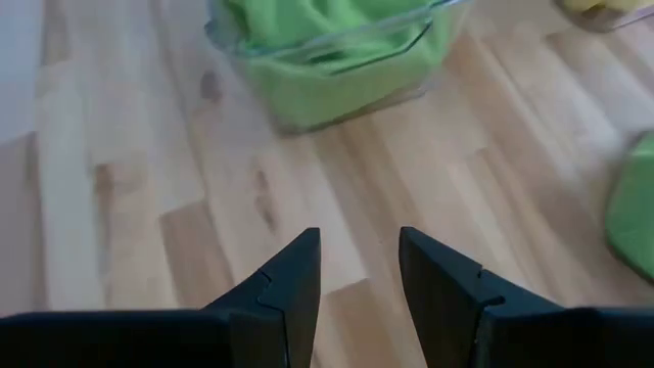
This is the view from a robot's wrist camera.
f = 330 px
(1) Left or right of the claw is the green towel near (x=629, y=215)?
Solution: right
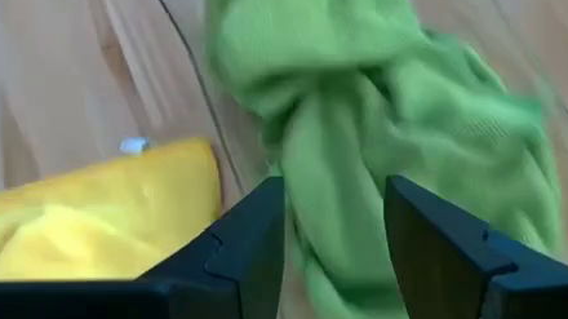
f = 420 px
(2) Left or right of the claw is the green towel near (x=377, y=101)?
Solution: right
